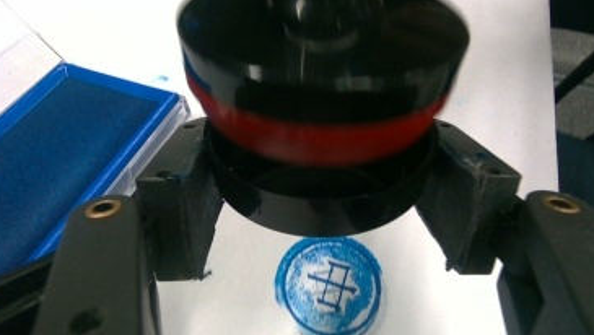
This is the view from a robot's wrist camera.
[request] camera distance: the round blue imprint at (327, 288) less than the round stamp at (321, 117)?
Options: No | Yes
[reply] No
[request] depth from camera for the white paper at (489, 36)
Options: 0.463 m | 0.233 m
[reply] 0.233 m
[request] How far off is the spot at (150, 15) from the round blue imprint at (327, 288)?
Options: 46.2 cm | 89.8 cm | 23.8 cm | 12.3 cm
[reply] 23.8 cm
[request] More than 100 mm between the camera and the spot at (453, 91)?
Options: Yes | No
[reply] Yes
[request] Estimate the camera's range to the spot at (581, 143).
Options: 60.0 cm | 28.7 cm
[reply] 28.7 cm
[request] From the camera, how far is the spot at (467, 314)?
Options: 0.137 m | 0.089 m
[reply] 0.137 m
